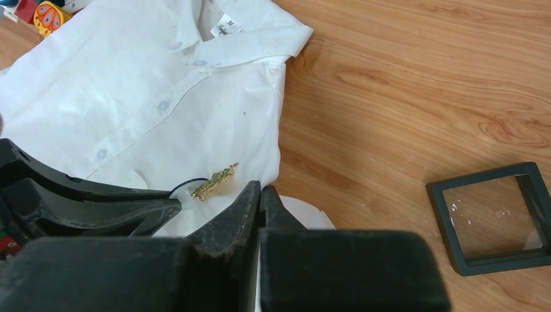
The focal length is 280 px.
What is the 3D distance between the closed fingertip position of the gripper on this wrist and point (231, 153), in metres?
0.116

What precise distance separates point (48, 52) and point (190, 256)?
41.4 cm

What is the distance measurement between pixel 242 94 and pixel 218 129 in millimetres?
42

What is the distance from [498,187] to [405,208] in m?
0.070

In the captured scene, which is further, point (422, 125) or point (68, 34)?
point (68, 34)

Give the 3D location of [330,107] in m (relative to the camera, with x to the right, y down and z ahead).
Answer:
(0.055, -0.044, 0.263)

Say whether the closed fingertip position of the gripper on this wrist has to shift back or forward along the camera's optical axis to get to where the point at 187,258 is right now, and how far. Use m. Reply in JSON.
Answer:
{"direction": "back", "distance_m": 0.113}

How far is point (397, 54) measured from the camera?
249mm

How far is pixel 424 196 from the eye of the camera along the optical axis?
0.230 m

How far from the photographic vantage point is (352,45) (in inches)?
10.34

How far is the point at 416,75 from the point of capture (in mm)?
242

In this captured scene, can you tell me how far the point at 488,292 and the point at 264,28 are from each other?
29.5cm

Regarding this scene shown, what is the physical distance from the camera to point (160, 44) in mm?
316

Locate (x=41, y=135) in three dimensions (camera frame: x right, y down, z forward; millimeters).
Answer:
(-270, -22, 322)

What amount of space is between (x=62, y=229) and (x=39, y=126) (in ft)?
0.900

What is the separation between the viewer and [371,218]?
241mm

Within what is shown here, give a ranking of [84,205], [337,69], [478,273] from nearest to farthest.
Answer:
[84,205] → [478,273] → [337,69]

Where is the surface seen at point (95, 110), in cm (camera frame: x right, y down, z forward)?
(-20.3, -5.1, 31.7)

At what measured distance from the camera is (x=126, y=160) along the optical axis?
29.4 centimetres

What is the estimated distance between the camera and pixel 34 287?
0.031 m

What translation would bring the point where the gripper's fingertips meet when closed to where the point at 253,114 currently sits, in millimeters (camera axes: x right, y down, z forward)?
(-11, -53, 91)

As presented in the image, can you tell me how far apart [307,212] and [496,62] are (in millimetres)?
197

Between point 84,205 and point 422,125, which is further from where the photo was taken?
point 422,125

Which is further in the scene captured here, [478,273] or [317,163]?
[317,163]

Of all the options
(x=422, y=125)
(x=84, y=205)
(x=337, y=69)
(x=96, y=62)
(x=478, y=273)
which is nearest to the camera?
(x=84, y=205)

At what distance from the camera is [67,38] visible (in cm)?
33.3

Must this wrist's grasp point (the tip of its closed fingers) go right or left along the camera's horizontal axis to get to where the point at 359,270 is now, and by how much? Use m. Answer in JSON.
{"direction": "right", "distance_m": 0.016}
